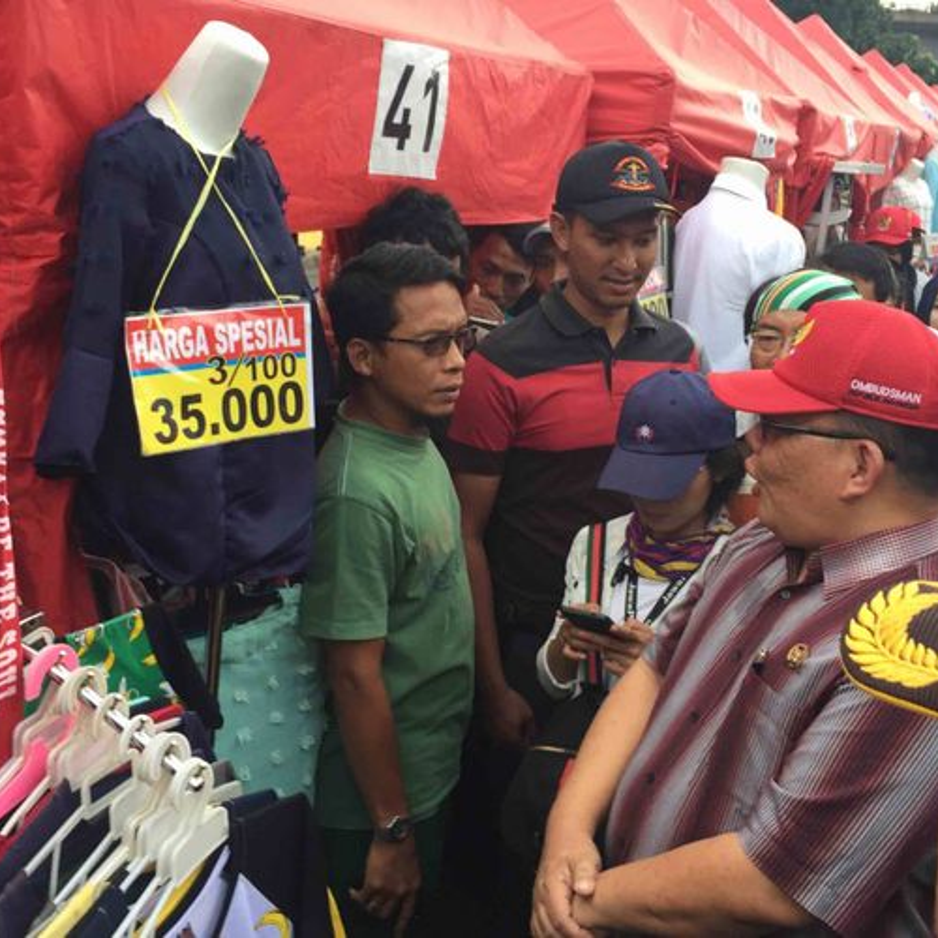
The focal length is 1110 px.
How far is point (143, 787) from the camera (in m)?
1.361
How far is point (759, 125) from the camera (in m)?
5.955
